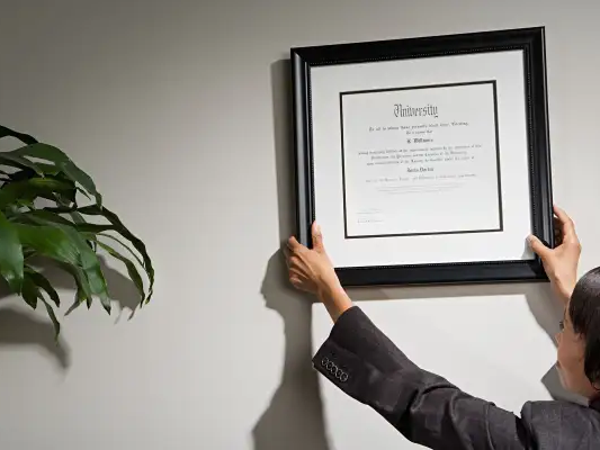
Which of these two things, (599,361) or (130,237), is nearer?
(599,361)

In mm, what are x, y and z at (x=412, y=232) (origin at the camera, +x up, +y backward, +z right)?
(-14, -1398, 211)

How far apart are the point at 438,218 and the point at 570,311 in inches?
14.0

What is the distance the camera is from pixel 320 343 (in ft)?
4.65

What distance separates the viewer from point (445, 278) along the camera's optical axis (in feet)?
4.52

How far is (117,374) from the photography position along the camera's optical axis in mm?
1467

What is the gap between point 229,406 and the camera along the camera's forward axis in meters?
1.43

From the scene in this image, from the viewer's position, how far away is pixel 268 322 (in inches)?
56.5

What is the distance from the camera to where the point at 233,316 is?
56.8 inches

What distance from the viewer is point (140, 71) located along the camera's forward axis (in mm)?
1511

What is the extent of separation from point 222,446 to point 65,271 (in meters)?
0.46

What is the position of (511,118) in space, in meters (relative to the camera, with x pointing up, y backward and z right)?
(0.20, -1.38, 0.39)

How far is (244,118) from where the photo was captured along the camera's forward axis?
4.83 feet

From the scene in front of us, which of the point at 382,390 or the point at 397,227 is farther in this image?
the point at 397,227

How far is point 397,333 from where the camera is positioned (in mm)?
1401

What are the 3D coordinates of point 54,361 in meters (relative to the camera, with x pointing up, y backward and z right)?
(-0.27, -1.49, -0.49)

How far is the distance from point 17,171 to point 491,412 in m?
1.01

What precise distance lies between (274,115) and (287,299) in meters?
0.36

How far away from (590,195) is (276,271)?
1.97ft

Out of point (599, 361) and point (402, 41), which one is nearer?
point (599, 361)

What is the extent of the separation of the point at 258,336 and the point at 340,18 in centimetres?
64
